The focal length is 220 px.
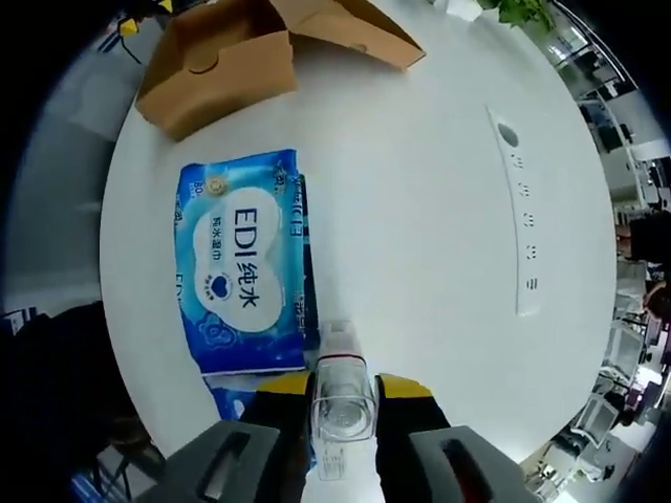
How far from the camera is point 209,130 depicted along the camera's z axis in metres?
0.175

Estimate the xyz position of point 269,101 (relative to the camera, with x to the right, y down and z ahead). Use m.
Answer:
(-0.081, -0.185, 0.180)

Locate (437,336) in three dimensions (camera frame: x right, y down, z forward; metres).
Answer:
(0.096, 0.069, 0.206)

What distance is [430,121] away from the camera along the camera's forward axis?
196 mm

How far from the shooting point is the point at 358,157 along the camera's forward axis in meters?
0.192

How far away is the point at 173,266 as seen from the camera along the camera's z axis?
17.9 centimetres

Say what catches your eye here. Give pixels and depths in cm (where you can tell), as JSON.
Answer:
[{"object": "small clear bottle", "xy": [341, 390]}, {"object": "white round table", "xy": [440, 189], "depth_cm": 20.0}]

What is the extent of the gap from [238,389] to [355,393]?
0.365ft

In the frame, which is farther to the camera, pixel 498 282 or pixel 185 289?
pixel 498 282

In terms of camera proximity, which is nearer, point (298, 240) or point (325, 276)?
point (298, 240)

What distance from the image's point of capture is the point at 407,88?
0.632 feet

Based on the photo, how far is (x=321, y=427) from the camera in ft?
0.251

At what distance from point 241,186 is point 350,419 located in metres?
0.167

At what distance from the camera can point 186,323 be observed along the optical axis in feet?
0.467

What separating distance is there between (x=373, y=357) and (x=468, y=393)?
5.72 inches

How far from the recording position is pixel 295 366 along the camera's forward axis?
15.4 cm

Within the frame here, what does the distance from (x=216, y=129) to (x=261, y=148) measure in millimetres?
68
